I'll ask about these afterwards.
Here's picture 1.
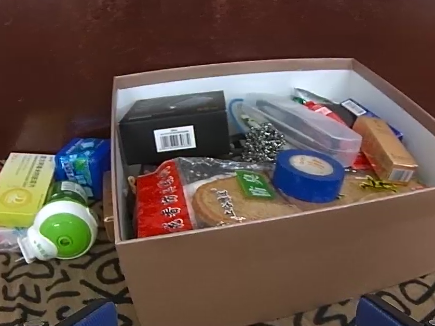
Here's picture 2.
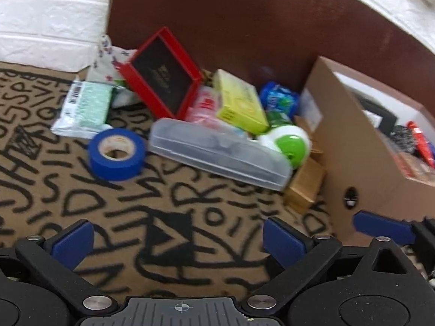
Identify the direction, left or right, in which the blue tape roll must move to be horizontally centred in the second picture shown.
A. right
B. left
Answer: A. right
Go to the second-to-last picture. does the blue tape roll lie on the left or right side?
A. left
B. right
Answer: B. right
